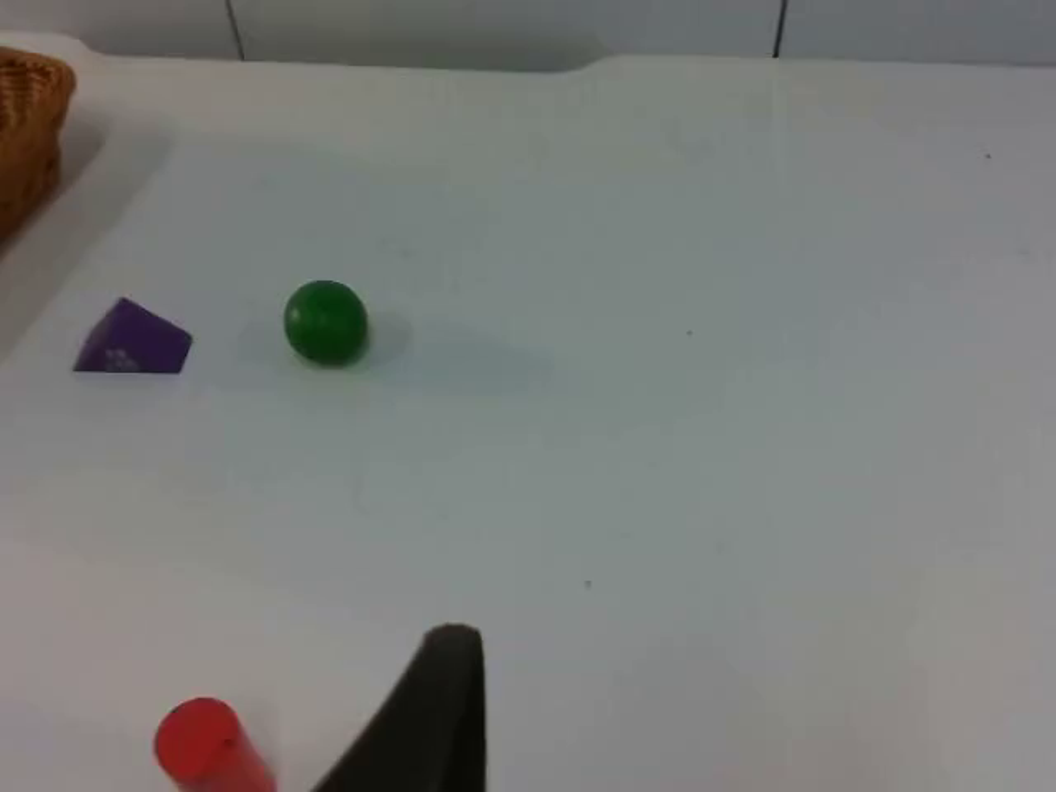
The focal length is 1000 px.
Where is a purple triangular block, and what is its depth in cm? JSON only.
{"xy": [134, 339], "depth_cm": 52.8}
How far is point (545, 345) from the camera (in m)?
0.545
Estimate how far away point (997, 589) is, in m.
0.440
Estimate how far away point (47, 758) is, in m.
0.405
